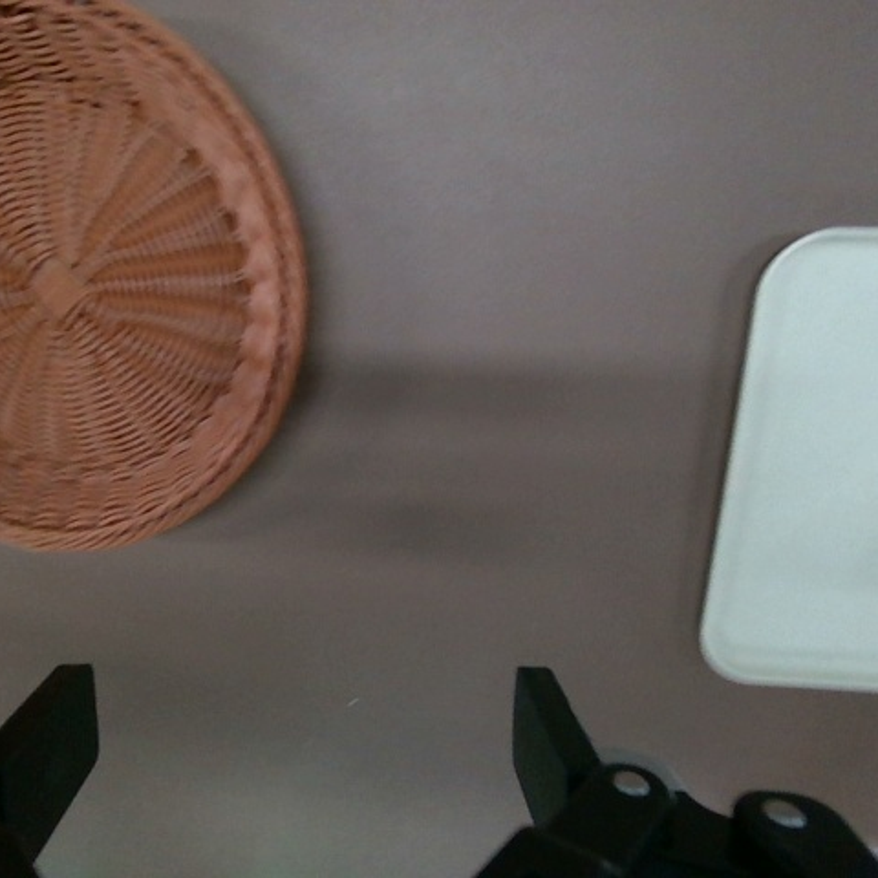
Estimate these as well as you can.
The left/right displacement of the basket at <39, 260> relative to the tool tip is 17.3 cm left.
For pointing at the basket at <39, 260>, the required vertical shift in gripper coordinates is up.
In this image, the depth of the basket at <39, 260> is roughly 40.6 cm.
